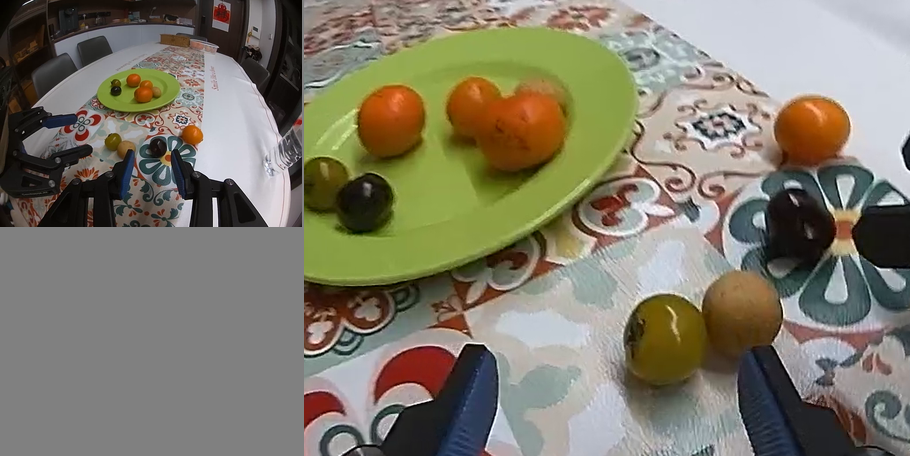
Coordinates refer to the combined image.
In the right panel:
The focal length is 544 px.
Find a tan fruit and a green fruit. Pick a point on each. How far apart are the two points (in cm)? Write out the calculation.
Tan fruit: pixel (742, 312), depth ≈ 16.2 cm
Green fruit: pixel (664, 338), depth ≈ 15.8 cm
Offset in the image plane ≈ 2.5 cm
Depth offset = 16.2 - 15.8 = 0.4 cm
Straight-line distance = sqrt(offset in the image plane^2 + depth offset^2) = sqrt(2.5^2 + 0.4^2) = 2.5 cm
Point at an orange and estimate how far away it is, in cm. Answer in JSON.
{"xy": [810, 127], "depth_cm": 23.0}
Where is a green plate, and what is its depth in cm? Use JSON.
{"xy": [588, 77], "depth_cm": 28.9}
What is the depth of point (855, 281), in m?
0.190
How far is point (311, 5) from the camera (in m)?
0.564
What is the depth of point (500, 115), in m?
0.231
